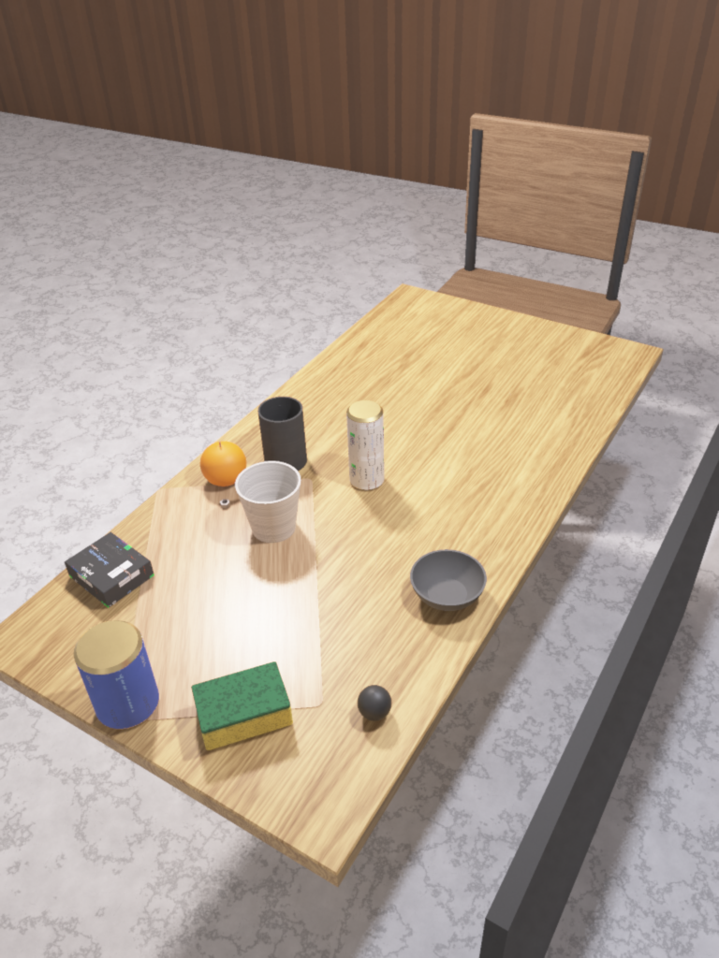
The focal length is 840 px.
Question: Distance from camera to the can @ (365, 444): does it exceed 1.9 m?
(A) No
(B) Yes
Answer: (A) No

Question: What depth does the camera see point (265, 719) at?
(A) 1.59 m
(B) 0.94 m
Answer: (B) 0.94 m

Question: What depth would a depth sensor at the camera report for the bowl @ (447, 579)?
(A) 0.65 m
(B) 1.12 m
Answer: (B) 1.12 m

